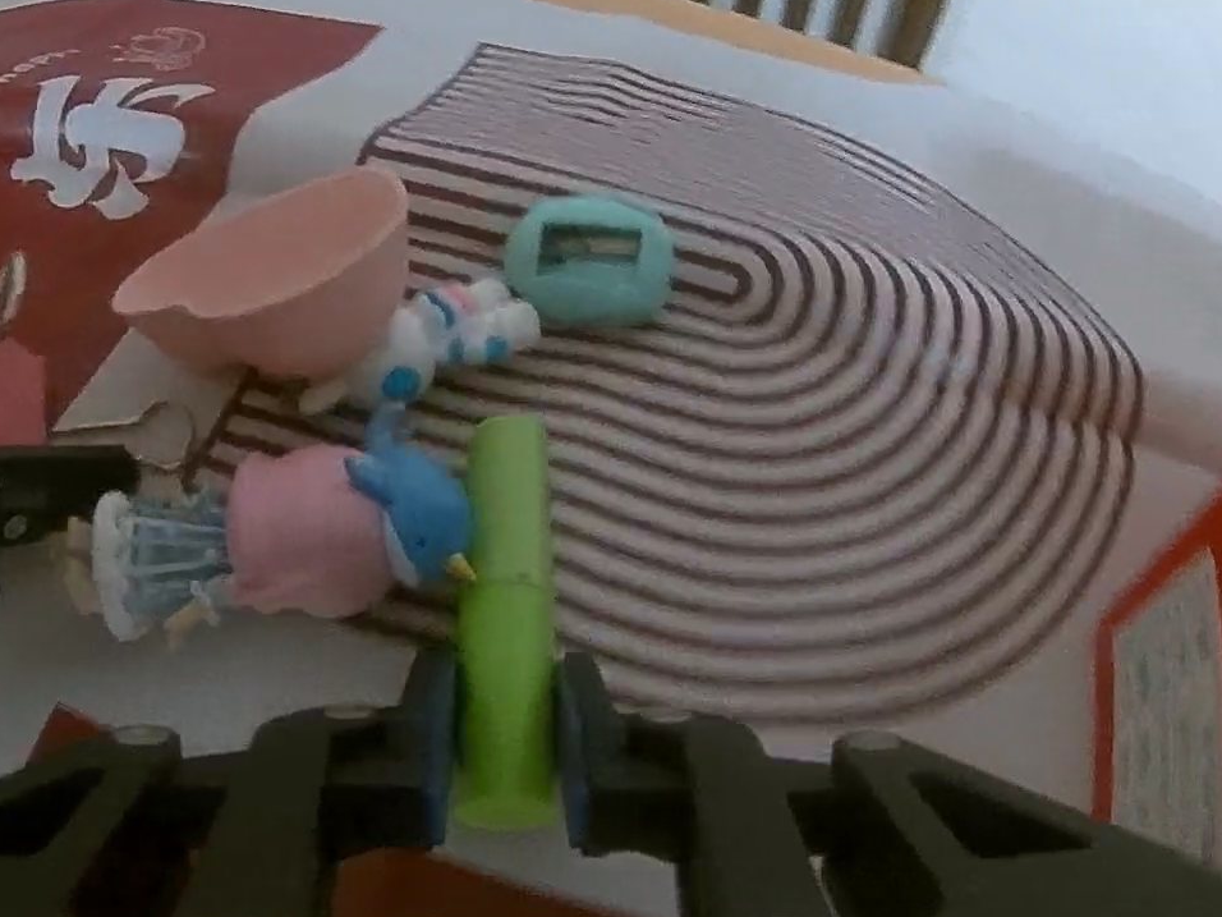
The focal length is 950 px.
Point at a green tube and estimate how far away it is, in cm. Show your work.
Pixel: (510, 608)
Opposite edges: (458, 622), (554, 622)
Size in the image = 554 − 458 = 96 px
Actual size ≈ 1.5 cm
Distance = focal length × actual size / size in the image = 950 × 1.5 / 96 = 14.8 cm
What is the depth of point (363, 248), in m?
0.182
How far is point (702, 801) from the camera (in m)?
0.080
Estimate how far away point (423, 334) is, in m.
0.202
